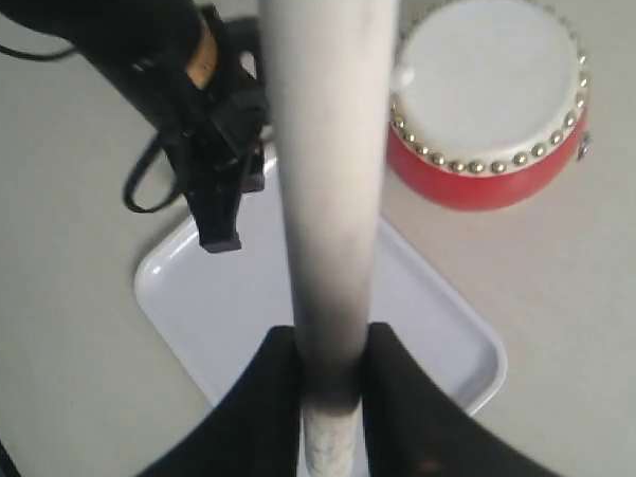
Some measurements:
the tray @ <248, 303> observed depth = 0.43 m
drum visible = yes
